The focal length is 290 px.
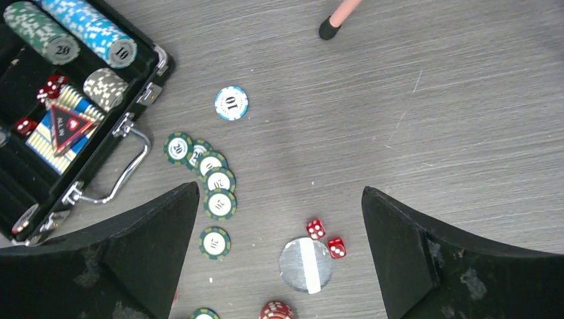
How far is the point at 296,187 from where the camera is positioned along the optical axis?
341 millimetres

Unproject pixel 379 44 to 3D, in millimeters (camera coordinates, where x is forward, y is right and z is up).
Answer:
(330, 110, 133)

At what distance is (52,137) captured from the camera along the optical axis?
13.21 inches

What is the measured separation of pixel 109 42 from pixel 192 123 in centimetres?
12.4

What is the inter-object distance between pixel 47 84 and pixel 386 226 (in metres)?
0.418

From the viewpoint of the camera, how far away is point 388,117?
329 mm

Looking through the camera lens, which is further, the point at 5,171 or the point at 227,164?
the point at 5,171

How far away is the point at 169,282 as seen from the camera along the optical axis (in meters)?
0.116

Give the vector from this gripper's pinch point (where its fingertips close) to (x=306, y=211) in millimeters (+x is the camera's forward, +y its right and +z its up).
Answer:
(191, 30, -43)

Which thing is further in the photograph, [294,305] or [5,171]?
[5,171]

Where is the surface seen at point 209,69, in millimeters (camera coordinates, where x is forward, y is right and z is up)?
(352, -91, 112)

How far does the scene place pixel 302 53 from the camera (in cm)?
33.9

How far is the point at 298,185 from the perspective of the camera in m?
0.341

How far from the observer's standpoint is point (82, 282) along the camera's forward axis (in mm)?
66

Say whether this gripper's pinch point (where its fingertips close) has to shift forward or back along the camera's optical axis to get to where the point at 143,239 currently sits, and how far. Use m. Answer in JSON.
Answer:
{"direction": "back", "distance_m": 0.056}

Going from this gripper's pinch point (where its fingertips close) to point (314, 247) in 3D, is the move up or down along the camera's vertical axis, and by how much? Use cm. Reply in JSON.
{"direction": "down", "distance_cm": 8.4}

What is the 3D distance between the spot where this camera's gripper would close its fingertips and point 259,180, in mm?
199

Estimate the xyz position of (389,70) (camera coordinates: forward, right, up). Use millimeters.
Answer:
(329, 121, 104)

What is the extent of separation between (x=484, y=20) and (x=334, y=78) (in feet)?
0.576

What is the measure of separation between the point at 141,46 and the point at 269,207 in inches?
9.50

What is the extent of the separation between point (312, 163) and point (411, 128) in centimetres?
11.9

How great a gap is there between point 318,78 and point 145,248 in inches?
11.27

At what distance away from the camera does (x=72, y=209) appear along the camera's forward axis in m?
0.374

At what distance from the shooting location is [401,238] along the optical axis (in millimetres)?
101
